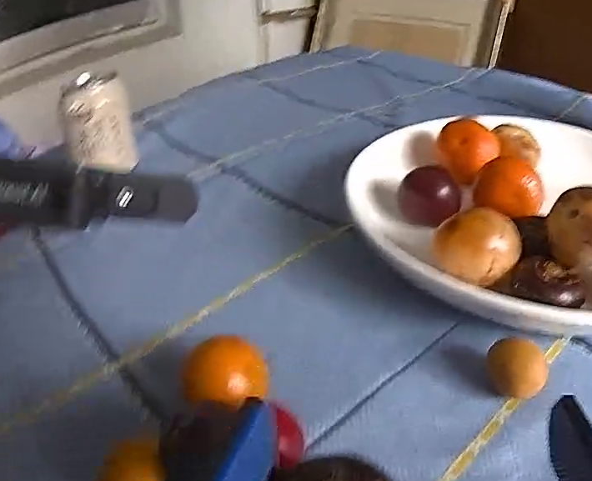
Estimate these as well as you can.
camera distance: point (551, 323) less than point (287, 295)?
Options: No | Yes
Yes
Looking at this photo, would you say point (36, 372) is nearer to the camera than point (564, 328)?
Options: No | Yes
No
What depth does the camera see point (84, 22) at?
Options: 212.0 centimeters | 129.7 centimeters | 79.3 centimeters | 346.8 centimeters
129.7 centimeters
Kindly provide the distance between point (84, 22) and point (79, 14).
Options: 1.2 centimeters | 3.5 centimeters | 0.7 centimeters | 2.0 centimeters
3.5 centimeters
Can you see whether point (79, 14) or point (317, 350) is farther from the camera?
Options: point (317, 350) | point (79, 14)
point (79, 14)
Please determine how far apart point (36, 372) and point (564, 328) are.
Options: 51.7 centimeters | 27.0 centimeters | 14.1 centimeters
27.0 centimeters
